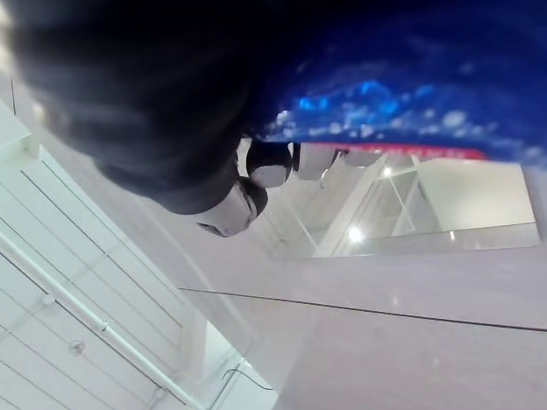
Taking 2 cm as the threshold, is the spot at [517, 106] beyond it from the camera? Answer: yes
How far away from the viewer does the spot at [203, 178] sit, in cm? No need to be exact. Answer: 7 cm
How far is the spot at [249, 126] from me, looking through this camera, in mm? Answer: 69 mm
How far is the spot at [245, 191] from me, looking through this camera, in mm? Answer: 108 mm
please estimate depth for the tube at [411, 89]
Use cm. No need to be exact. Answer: 5 cm
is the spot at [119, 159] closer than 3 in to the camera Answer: yes
